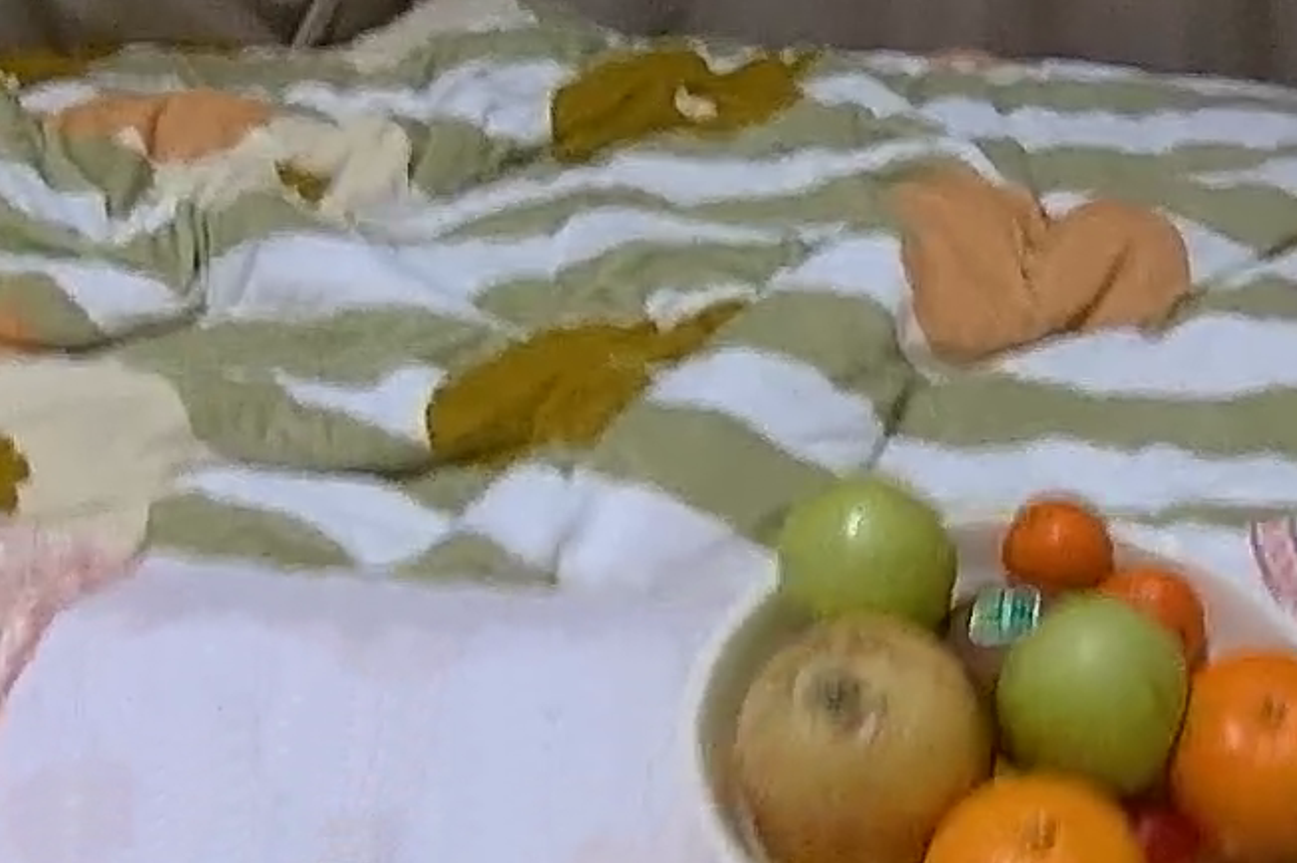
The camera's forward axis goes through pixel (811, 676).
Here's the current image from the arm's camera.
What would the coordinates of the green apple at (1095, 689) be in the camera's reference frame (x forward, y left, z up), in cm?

38.4, -6.3, -4.0

